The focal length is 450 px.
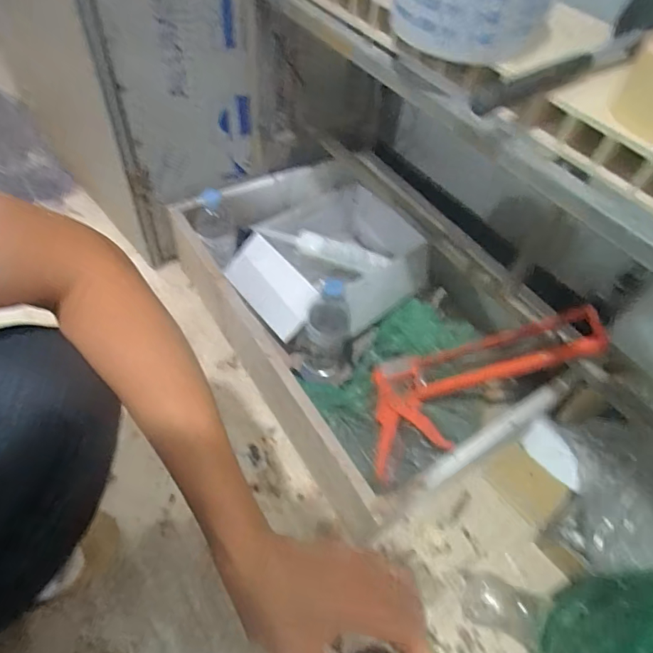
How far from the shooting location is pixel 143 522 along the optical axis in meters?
0.622

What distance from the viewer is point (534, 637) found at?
0.544m

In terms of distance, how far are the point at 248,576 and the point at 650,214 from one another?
40.8cm

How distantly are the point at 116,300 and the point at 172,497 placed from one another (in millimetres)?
431

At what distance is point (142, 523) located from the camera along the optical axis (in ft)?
2.037

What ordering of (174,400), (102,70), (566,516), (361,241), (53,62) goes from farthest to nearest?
(361,241)
(53,62)
(566,516)
(102,70)
(174,400)

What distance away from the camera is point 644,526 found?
24.35 inches

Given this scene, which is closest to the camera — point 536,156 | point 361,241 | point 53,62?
point 536,156

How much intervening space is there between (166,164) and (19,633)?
65.4 cm

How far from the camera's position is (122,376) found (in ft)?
1.066

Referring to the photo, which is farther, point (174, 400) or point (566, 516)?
point (566, 516)

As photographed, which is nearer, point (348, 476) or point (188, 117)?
point (348, 476)

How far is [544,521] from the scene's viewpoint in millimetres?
660

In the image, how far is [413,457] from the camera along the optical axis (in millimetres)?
627

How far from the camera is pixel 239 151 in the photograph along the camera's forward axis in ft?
2.627

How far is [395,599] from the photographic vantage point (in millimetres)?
305

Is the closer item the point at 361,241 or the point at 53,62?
the point at 53,62

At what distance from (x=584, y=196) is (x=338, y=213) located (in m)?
0.595

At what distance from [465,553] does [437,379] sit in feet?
0.809

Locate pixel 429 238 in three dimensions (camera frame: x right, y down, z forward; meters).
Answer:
(0.169, -0.145, 0.743)

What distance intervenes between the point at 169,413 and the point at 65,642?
1.395 feet

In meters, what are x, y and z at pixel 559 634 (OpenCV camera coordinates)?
(0.267, 0.352, 0.517)

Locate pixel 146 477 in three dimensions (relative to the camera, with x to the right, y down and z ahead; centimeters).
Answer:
(-26.2, 22.1, 65.8)
